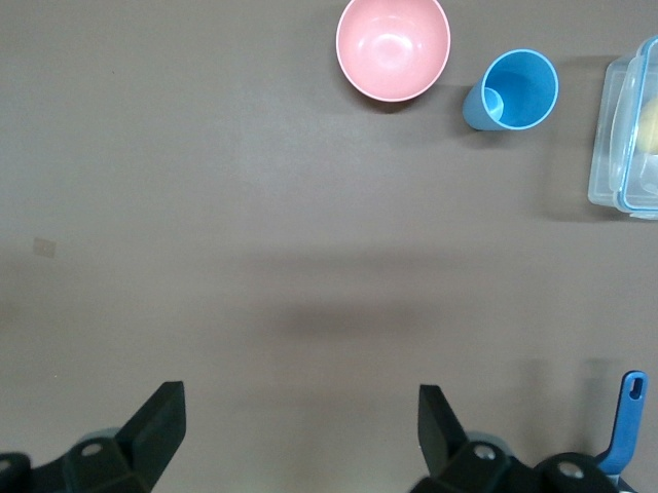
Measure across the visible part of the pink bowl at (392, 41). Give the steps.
Physical size ≈ 13.5 cm
Edge pixels: (336, 50), (448, 50)
Size in pixels = 448 − 336 = 112 px
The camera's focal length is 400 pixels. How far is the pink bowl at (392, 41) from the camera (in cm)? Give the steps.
Distance = focal length × physical size / size in pixels = 400 × 13.5 / 112 = 48.2 cm
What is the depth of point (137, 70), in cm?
52.1
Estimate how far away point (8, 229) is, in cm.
55.2
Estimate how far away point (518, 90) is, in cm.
49.1
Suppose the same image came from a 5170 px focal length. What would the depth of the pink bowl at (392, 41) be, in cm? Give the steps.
Distance = focal length × physical size / size in pixels = 5170 × 13.5 / 112 = 623.2 cm
